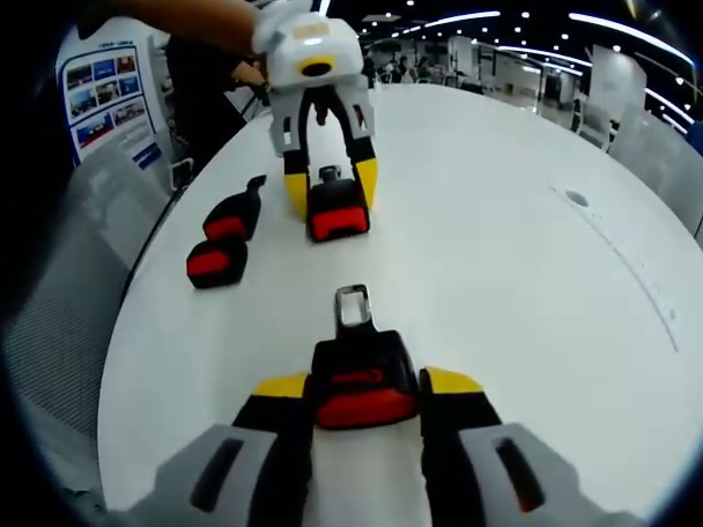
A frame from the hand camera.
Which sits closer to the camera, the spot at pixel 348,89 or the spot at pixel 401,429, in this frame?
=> The spot at pixel 401,429
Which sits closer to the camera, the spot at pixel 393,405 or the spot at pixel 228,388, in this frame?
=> The spot at pixel 393,405
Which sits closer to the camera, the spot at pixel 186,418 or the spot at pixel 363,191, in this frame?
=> The spot at pixel 186,418
